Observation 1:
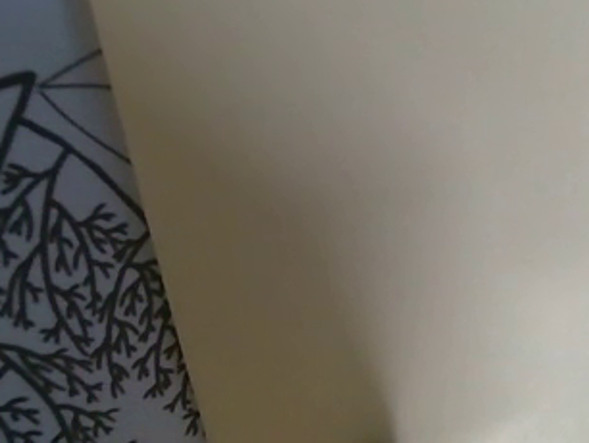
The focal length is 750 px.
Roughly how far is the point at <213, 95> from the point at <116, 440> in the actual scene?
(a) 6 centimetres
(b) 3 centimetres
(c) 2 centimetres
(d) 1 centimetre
(b) 3 centimetres
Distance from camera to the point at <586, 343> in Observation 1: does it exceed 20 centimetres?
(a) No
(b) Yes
(a) No
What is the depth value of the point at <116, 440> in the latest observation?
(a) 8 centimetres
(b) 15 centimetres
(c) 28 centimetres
(a) 8 centimetres
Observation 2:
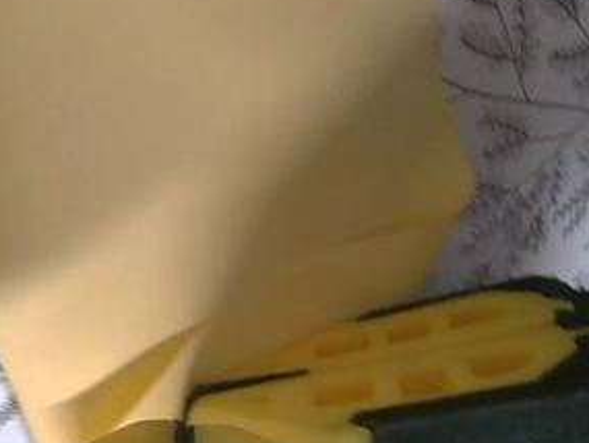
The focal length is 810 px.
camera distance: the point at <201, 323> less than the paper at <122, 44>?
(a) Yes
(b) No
(b) No
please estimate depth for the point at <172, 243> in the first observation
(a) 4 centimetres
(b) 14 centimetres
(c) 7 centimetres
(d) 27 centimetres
(c) 7 centimetres
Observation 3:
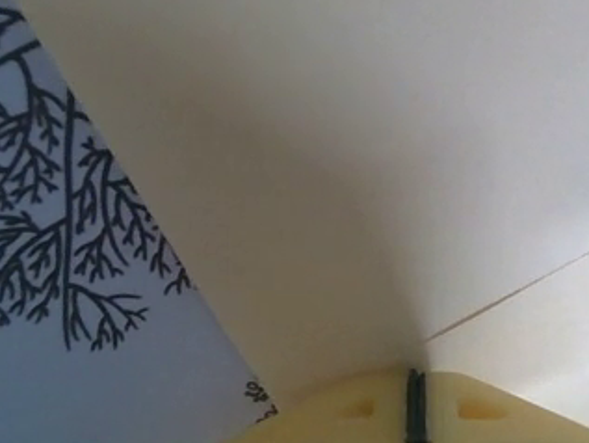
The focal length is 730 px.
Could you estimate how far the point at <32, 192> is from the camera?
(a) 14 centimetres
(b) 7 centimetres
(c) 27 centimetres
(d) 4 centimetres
(b) 7 centimetres
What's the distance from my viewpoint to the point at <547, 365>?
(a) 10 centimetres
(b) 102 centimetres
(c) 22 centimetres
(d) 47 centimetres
(a) 10 centimetres
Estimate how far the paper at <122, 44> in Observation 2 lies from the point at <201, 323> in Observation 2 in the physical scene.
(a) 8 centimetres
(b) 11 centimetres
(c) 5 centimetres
(c) 5 centimetres
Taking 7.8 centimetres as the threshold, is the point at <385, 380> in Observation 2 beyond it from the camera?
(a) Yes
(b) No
(a) Yes
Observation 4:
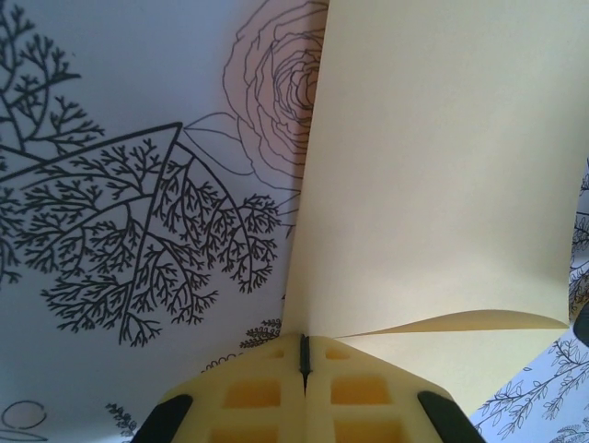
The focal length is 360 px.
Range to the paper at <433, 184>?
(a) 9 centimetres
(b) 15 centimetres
(a) 9 centimetres
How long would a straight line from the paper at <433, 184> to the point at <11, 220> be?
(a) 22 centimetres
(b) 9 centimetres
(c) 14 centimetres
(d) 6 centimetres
(b) 9 centimetres
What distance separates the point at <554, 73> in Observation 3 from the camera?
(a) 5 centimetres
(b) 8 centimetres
(b) 8 centimetres
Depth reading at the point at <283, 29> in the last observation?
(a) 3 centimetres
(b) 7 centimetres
(b) 7 centimetres
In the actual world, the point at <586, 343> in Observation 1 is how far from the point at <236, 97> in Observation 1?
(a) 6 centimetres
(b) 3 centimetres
(a) 6 centimetres
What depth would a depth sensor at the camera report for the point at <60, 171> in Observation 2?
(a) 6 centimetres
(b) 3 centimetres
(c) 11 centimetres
(c) 11 centimetres
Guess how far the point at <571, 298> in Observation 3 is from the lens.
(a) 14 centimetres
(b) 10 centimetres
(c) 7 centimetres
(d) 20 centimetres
(b) 10 centimetres
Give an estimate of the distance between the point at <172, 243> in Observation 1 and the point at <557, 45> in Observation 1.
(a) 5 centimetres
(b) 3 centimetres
(a) 5 centimetres
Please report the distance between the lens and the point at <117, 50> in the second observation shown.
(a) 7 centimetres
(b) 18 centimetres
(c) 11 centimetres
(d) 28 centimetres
(c) 11 centimetres
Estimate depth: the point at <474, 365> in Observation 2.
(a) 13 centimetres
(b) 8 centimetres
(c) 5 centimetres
(a) 13 centimetres
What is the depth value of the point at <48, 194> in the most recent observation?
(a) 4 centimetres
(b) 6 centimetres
(b) 6 centimetres
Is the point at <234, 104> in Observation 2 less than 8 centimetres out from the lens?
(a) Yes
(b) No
(b) No
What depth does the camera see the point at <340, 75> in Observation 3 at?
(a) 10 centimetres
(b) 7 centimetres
(b) 7 centimetres
